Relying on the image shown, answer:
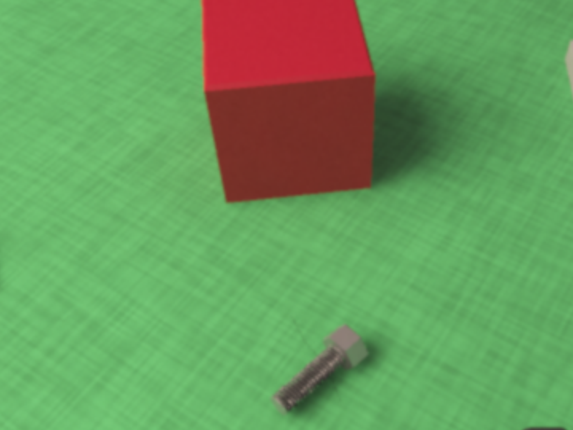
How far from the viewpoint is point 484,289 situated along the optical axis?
0.245 metres

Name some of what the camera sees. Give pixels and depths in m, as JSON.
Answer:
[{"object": "bolt", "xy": [322, 368], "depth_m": 0.219}, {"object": "cube", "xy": [288, 91], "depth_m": 0.241}]

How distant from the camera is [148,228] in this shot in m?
0.275

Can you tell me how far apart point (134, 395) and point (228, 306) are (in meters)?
0.044

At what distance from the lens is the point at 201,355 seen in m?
0.235

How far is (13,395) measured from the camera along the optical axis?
23.0cm

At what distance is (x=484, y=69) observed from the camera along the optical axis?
32.7cm

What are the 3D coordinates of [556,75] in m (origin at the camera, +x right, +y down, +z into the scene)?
(0.124, -0.064, 0.321)

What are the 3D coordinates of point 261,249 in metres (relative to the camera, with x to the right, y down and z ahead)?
(-0.009, 0.013, 0.264)

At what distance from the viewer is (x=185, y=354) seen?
0.236 metres

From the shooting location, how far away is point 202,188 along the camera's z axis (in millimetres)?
287

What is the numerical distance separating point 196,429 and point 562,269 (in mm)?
140

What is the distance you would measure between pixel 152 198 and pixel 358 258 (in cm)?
8.8

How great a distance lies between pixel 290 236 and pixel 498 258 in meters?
0.078

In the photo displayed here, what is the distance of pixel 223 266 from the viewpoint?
26.0 cm
